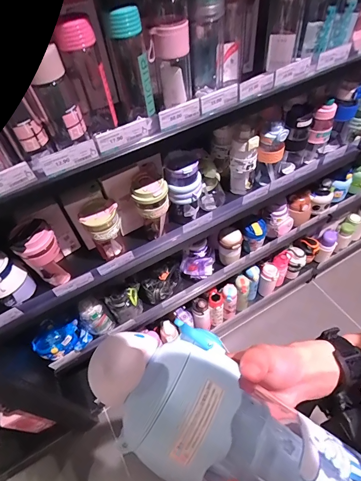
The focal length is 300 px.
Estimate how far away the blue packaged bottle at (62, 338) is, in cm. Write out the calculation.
Endpoints: (32, 340), (92, 340)
Actual size ≈ 19.1 cm
Size in the image = 92 − 32 = 60 px
Depth = focal length × actual size / size in the image = 300 × 19.1 / 60 = 95.5 cm
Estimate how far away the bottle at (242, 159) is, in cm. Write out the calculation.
Endpoints: (247, 123), (239, 195)
Actual size ≈ 20.1 cm
Size in the image = √((247 − 239)² + (195 − 123)²) = 72 px
Depth = focal length × actual size / size in the image = 300 × 20.1 / 72 = 83.8 cm
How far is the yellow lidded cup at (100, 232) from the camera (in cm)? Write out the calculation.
Endpoints: (88, 201), (123, 253)
Actual size ≈ 15.6 cm
Size in the image = √((123 − 88)² + (253 − 201)²) = 63 px
Depth = focal length × actual size / size in the image = 300 × 15.6 / 63 = 74.3 cm
